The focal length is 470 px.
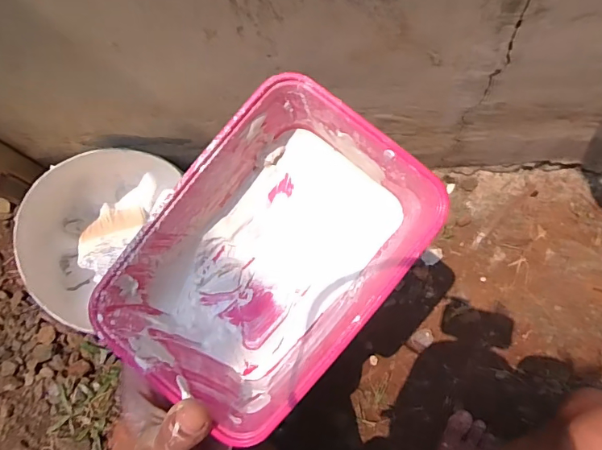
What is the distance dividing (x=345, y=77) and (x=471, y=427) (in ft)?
1.690

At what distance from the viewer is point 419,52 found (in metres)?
0.450

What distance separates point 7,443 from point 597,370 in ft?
2.827

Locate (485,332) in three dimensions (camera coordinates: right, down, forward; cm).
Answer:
(27.8, 16.3, 70.7)

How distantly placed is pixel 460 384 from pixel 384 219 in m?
0.509

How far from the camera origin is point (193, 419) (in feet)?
0.726

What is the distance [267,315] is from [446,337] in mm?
498

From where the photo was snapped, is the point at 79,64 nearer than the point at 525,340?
Yes

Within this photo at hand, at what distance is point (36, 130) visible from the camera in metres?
0.608

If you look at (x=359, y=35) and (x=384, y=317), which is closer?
(x=359, y=35)

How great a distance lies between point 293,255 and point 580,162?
23.82 inches

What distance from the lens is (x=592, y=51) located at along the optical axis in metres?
0.445

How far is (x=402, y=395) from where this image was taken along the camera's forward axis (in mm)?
692

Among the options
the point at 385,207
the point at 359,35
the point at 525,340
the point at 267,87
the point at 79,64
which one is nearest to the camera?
the point at 267,87

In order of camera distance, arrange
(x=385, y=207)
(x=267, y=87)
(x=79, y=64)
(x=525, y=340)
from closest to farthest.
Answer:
1. (x=267, y=87)
2. (x=385, y=207)
3. (x=79, y=64)
4. (x=525, y=340)

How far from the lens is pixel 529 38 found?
0.426 metres

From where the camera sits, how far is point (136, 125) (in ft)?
1.911

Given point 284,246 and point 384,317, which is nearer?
point 284,246

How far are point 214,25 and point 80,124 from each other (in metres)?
0.281

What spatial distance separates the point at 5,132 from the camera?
607mm

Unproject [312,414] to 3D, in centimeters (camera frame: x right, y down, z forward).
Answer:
(1.6, 27.3, 67.6)

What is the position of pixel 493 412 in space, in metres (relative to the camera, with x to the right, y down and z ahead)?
(0.278, 0.271, 0.676)

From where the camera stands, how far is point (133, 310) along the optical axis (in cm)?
27.0
